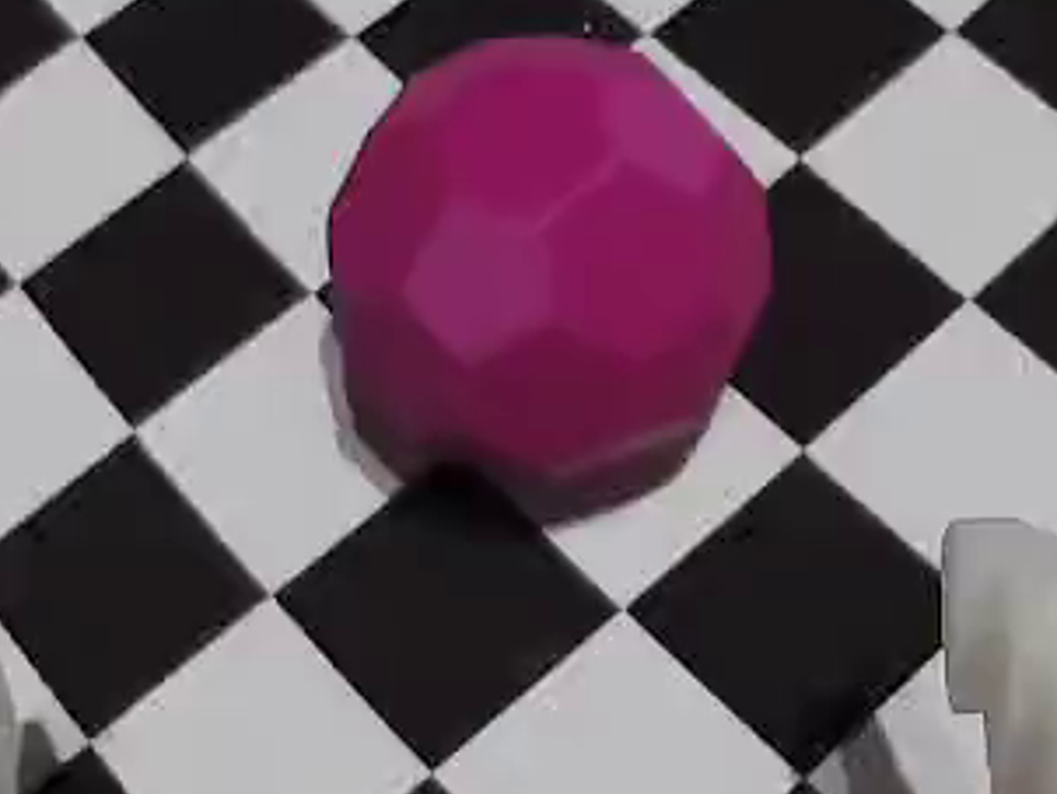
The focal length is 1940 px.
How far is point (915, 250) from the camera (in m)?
0.165
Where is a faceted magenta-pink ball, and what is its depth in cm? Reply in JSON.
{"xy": [551, 253], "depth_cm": 13.1}
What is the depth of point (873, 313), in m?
0.162
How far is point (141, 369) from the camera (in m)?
0.159
